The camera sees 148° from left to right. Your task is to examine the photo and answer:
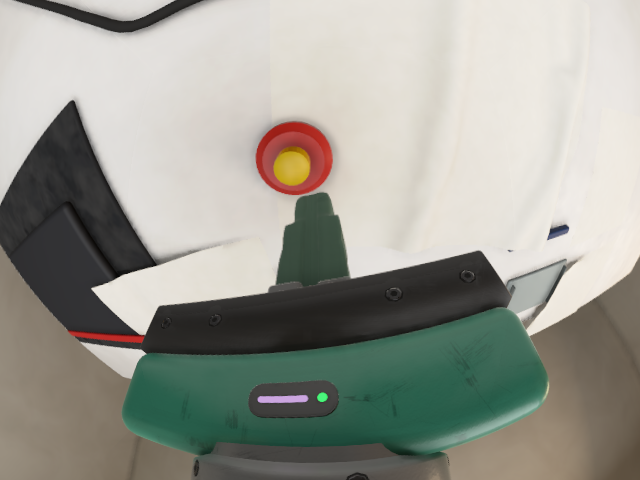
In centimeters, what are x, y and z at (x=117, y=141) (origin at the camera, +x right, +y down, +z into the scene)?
(-21.0, -10.2, 18.1)

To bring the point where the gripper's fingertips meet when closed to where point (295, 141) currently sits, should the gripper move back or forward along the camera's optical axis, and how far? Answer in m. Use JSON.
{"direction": "forward", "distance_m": 0.035}

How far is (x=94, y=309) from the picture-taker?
0.31m

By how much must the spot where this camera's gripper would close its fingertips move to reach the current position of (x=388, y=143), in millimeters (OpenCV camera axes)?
(63, -65, 49)

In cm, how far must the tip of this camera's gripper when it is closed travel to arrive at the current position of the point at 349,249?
12.6

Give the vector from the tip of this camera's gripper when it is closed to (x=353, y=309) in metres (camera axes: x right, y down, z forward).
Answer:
(0.011, 0.037, -0.093)

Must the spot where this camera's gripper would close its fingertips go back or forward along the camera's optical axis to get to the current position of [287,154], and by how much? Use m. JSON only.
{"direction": "forward", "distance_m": 0.024}

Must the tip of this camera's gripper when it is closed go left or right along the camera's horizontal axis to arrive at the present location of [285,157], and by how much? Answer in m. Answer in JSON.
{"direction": "left", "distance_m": 0.023}

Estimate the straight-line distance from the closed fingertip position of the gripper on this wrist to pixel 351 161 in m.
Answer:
0.08

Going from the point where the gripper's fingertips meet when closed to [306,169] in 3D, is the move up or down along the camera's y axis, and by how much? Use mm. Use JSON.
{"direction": "up", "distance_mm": 34}

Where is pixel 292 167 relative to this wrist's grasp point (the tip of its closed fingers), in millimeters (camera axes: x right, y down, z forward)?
(-18, -35, 29)

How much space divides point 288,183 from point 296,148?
2.9 centimetres

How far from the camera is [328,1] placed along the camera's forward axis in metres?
0.13

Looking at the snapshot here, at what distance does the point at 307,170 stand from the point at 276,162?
24 millimetres

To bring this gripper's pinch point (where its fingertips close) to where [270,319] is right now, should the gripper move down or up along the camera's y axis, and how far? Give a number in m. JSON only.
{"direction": "down", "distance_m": 0.041}

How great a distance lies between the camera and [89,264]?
242 millimetres

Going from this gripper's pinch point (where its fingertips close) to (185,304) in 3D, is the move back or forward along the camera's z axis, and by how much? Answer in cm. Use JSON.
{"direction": "back", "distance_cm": 7.8}

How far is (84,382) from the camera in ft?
3.08

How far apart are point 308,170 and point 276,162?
0.083 feet

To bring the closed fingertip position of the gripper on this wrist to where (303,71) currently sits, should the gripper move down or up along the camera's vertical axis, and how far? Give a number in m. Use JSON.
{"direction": "up", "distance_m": 0.113}
